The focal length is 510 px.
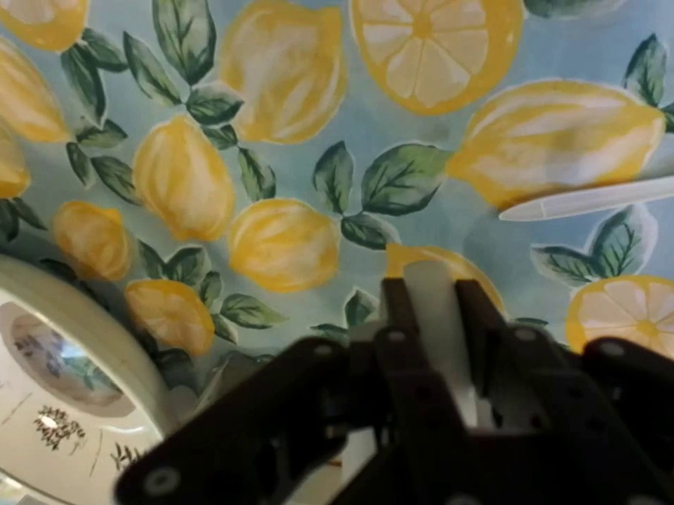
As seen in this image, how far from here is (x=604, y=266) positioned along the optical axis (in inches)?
10.43

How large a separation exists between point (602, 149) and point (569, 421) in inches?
7.10

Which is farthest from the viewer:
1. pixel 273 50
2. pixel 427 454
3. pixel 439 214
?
pixel 439 214

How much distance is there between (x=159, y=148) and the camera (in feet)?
1.043

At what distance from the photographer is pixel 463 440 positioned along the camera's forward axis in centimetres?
8.5

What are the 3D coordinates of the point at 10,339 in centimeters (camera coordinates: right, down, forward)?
(-31.2, 8.3, 49.4)

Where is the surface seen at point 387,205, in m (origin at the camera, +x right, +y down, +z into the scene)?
(0.028, -0.027, 0.287)

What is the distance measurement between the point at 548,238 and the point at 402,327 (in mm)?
167

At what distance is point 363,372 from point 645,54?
18.2cm

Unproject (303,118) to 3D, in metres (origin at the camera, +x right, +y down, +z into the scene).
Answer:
(-0.018, -0.072, 0.274)

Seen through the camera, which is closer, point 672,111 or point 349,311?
point 672,111

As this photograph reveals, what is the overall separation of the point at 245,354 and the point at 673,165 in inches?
12.19

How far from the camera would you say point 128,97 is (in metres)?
0.305

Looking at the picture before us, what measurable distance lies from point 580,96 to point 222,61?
0.578 feet

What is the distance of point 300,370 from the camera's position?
111mm

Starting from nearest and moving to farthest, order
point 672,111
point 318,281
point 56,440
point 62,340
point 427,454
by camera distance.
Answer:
point 427,454 < point 672,111 < point 318,281 < point 62,340 < point 56,440

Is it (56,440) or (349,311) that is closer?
(349,311)

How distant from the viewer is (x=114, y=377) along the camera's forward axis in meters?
0.349

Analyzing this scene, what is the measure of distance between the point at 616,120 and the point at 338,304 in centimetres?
19.4

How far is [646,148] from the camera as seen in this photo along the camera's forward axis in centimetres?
22.6

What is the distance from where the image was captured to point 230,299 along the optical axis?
375 millimetres

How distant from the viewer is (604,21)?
0.672ft

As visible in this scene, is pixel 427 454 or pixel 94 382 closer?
pixel 427 454
